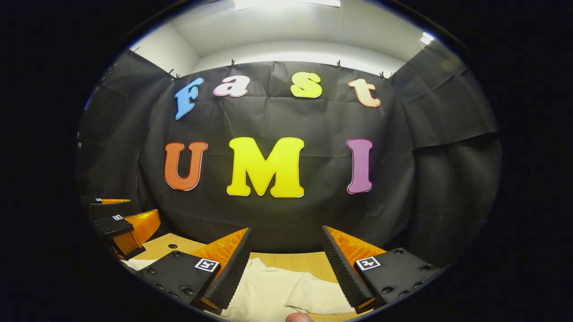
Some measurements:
the spot at column 258, row 269 observed depth:
42 cm.
viewer distance to the spot at column 224, row 100:
70 cm.
Euclidean the spot at column 252, row 211–the spot at column 200, row 170:
35 cm.
lens-to-spot at column 200, row 170 distance:
65 cm.
